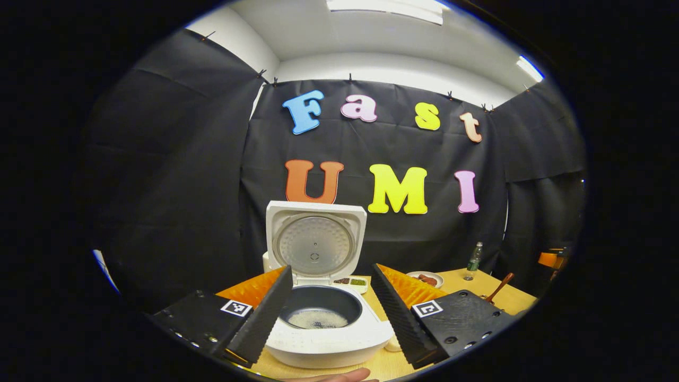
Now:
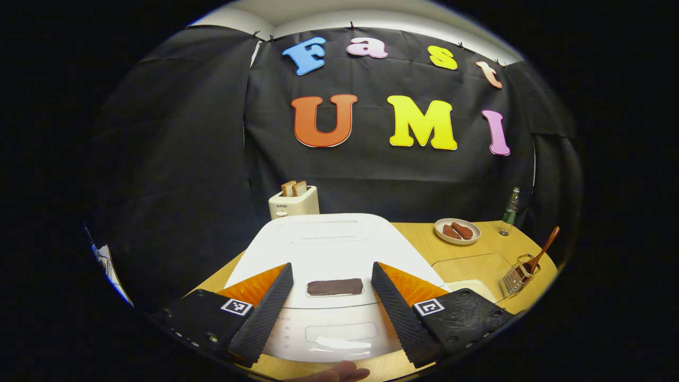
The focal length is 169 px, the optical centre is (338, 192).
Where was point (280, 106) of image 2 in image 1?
[275, 165]
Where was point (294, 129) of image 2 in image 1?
[286, 191]
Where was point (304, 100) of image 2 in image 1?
[297, 163]
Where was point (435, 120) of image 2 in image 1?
[409, 188]
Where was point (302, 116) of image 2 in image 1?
[293, 180]
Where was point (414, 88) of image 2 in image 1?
[395, 155]
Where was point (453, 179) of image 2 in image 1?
[423, 239]
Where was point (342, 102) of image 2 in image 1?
[330, 170]
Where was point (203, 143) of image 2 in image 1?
[202, 190]
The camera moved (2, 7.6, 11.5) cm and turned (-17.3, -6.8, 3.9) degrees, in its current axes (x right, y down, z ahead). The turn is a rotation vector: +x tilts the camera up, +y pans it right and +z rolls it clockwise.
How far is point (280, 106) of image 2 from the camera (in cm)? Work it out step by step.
Same point in image 1: (275, 165)
Lens distortion: too large to triangulate
Estimated depth ~ 68.3 cm
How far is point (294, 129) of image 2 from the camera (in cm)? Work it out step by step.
Same point in image 1: (286, 191)
Lens distortion: too large to triangulate
Estimated depth ~ 70.6 cm
